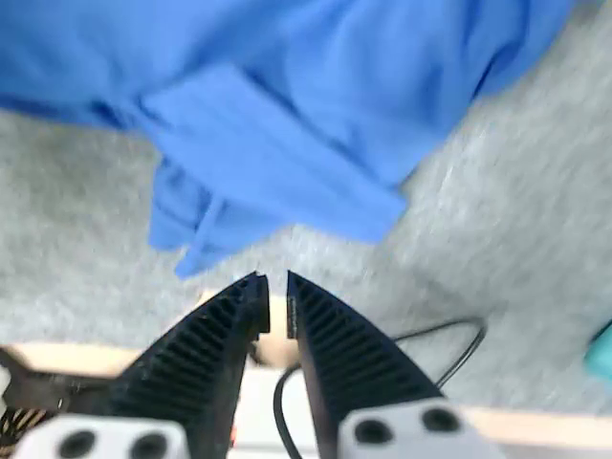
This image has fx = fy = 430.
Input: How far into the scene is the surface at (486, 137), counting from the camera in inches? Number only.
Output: 7.0
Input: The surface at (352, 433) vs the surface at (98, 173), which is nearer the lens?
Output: surface at (352, 433)
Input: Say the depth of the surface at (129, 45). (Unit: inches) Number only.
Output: 6.5
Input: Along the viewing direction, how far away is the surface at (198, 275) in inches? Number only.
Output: 9.0
